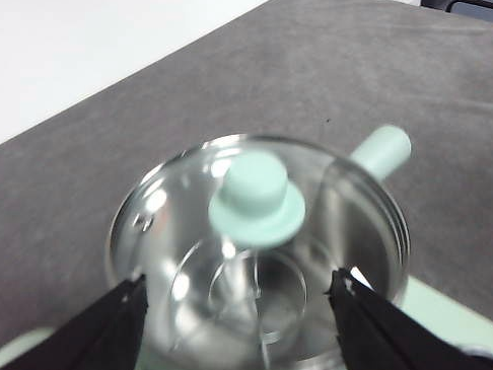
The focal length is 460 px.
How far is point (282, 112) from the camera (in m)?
0.58
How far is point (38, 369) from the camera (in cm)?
7.8
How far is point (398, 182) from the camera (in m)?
0.48
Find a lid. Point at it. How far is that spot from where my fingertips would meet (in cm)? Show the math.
Where the fingertips would meet: pixel (242, 285), depth ≈ 12.3 cm
Lid: pixel (236, 229), depth ≈ 22.7 cm
Forward = object depth − fingertip depth = 22.7 − 12.3 = 10.4 cm
Right of the fingertips ≈ -0.2 cm
Down from the fingertips ≈ -0.3 cm
Distance = √(forward² + right² + down²) = √(10.4² + (-0.2)² + (-0.3)²) = 10.4 cm
